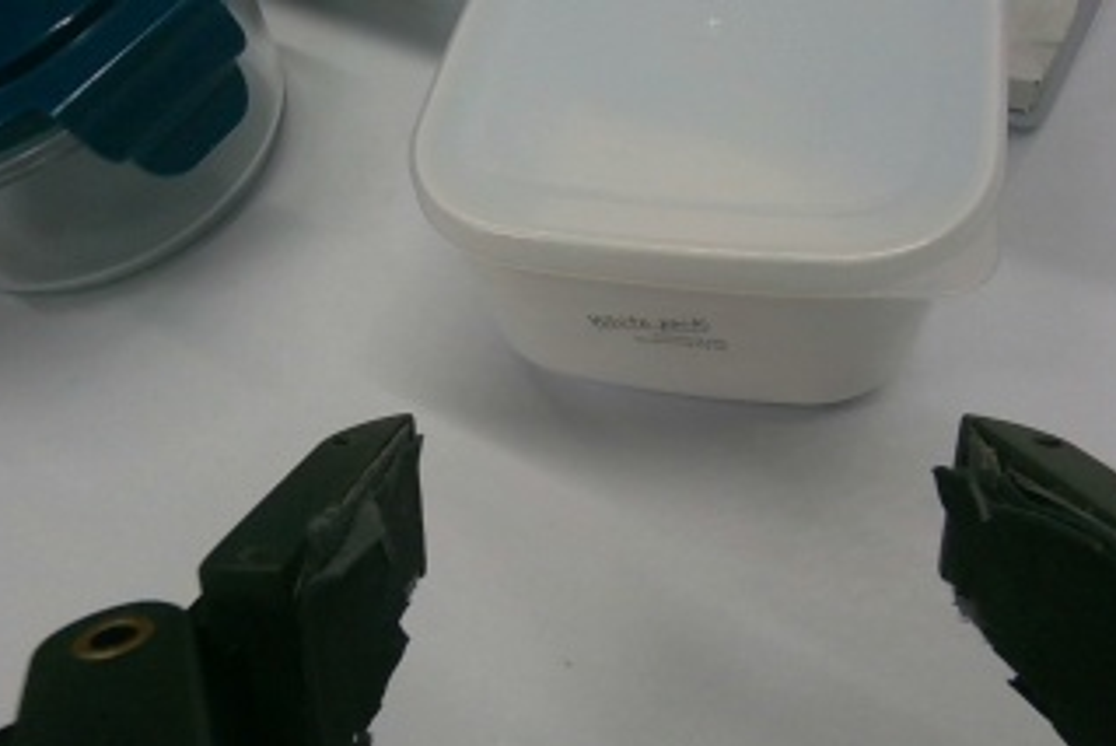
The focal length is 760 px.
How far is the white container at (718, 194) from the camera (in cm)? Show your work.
Physical span: about 10.5 cm
Edge pixels: (421, 203), (998, 203)
Span in the image = 998 - 421 = 577 px
Depth = focal length * physical span / span in the image = 760 * 10.5 / 577 = 13.8 cm
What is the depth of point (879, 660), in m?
0.158
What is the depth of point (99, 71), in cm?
18.2
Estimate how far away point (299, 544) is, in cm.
6.8
